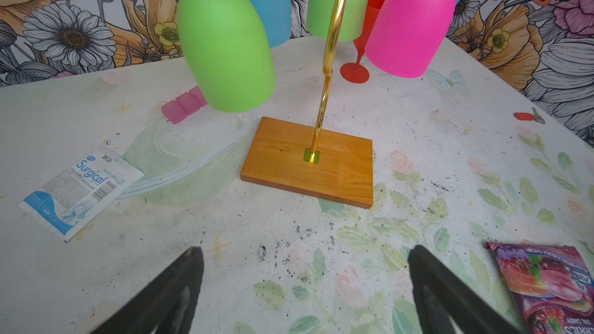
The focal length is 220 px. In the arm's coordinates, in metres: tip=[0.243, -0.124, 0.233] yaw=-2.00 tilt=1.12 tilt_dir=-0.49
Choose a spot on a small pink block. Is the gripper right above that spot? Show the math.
Small pink block: at (173, 112)
Spot straight below the gripper: (288, 295)
Gap right in the picture ≈ -0.227 m
Gap up in the picture ≈ 0.266 m
Picture right, in the arm's axes = (cos(yaw), sin(yaw)) = (cos(-2.00), sin(-2.00)) = (-0.416, -0.909)
Picture up, in the arm's axes = (-sin(yaw), cos(yaw)) = (0.909, -0.416)
Move = gap right · picture right + gap up · picture up = -0.227 · (-0.416, -0.909) + 0.266 · (0.909, -0.416) = (0.336, 0.096) m
Goal = tip + move = (0.243, -0.124) + (0.336, 0.096) = (0.579, -0.028) m
Length of the move = √(0.336² + 0.096²) = 0.349 m
Lined up (within 0.02 m)? 0.349 ≥ 0.02, so no
